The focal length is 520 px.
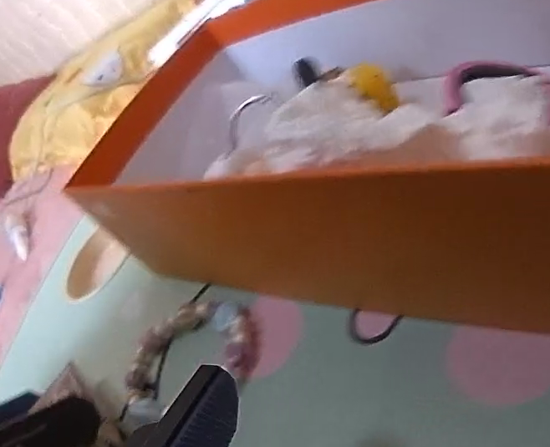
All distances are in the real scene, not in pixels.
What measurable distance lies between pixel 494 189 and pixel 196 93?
22.3cm

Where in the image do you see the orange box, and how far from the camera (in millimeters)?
[445,237], 106 millimeters

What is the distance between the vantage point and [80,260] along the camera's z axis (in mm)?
356

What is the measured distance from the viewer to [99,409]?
0.739 feet

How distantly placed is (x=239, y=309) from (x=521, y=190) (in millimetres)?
140

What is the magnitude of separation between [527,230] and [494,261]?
0.016 meters

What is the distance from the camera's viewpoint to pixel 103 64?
867 mm

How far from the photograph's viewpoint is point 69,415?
0.576 feet

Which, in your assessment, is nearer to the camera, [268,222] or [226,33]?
[268,222]

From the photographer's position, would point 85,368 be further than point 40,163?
No

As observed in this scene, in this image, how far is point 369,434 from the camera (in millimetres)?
137

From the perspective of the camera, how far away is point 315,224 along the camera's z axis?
128mm

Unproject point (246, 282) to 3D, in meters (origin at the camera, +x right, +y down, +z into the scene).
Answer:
(-0.012, 0.023, 0.200)

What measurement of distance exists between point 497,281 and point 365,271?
3.8 cm

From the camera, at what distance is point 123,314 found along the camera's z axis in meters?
0.265

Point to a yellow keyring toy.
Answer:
(371, 83)

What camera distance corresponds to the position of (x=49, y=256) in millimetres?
676

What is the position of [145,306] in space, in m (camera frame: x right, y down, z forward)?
(-0.068, 0.041, 0.256)

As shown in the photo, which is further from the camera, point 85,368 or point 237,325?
point 85,368

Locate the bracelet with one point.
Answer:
(188, 339)
